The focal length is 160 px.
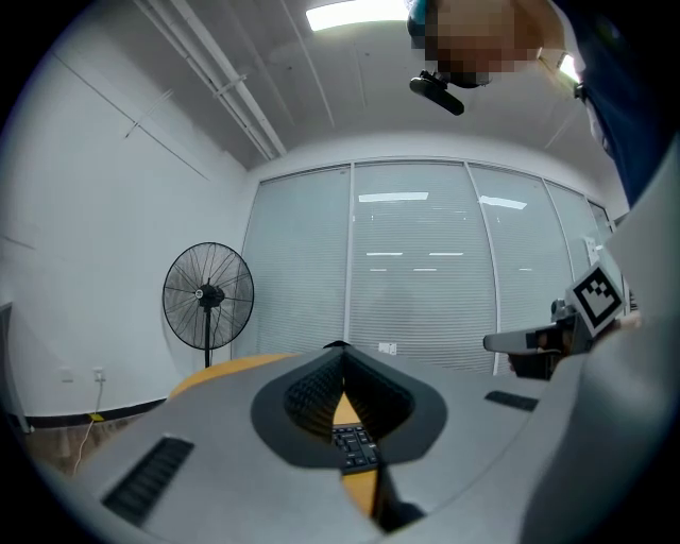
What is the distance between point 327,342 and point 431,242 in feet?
3.434

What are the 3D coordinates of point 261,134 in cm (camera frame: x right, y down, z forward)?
(-87.0, -149.4, 130.8)

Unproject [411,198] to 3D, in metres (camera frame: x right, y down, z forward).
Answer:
(0.566, -0.602, 1.178)

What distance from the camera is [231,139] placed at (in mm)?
1306

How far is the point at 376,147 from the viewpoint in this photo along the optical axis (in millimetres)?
1351

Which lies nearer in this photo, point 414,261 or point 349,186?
point 414,261

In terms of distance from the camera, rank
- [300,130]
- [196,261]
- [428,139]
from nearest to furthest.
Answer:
[196,261] → [428,139] → [300,130]

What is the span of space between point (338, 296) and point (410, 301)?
1.654 feet

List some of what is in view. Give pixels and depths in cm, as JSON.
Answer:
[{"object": "standing fan", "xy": [208, 295], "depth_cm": 94.5}]

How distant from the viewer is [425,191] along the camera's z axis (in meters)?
1.164

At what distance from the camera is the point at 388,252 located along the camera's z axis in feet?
3.705

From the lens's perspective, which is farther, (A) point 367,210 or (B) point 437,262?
(A) point 367,210

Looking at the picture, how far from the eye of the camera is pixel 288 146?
1.620m

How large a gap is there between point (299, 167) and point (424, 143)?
1.322m

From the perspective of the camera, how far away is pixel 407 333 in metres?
0.986

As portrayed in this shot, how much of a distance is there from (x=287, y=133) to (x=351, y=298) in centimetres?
226.2

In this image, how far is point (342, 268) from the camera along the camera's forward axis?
1178 millimetres

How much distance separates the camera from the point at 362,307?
1087mm
